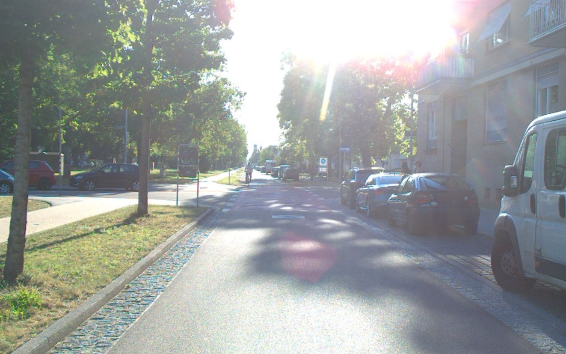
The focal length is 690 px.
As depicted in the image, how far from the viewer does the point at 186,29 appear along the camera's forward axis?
17.4 meters

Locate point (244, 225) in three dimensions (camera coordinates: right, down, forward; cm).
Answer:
(-99, 119, 1784)

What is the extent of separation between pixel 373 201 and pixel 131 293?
13.5 meters

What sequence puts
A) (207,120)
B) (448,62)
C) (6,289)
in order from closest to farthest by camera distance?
(6,289) < (448,62) < (207,120)

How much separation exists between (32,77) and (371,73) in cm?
4897

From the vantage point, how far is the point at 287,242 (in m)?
13.8

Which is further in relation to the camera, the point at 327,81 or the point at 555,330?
the point at 327,81

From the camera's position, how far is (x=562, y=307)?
7.79 metres

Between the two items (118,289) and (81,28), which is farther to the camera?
(118,289)

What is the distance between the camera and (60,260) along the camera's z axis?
1054 centimetres

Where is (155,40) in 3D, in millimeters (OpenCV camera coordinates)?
(-3186, -3268, 17559)

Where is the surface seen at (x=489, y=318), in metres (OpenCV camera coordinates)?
(2.14, 1.40, 7.08)

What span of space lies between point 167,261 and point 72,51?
12.6 ft

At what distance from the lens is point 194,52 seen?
1695 centimetres

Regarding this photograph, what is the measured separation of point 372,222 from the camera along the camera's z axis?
787 inches

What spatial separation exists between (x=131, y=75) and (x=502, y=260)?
12.9 meters

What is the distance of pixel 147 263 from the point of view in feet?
34.1

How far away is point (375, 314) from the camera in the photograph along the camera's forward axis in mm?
7122

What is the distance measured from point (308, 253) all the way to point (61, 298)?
5219mm

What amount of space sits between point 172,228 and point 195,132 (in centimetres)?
5261

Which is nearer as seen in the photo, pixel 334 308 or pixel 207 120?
pixel 334 308

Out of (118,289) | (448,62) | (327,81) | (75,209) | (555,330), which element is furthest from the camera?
(327,81)

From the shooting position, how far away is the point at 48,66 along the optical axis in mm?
8616
